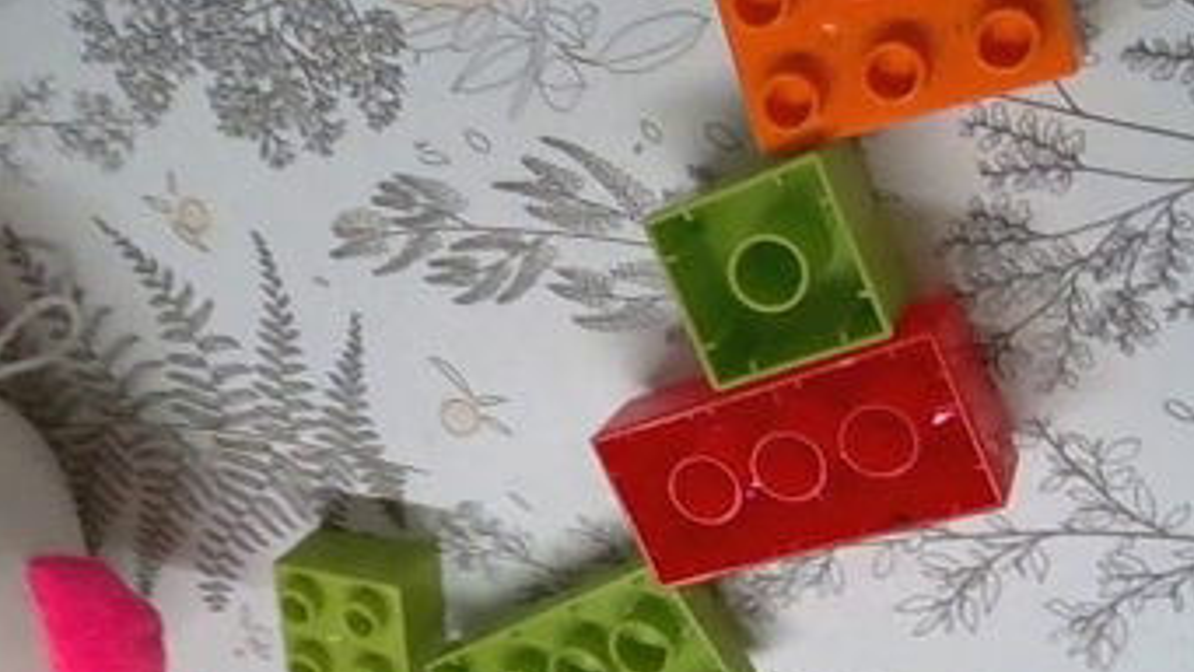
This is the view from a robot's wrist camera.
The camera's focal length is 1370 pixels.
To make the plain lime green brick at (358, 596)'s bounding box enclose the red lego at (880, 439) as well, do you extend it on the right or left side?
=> Right
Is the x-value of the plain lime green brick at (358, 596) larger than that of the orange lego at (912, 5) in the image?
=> No
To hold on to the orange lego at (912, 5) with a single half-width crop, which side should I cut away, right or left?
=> Left
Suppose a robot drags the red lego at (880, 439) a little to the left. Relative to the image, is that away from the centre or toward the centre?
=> Toward the centre
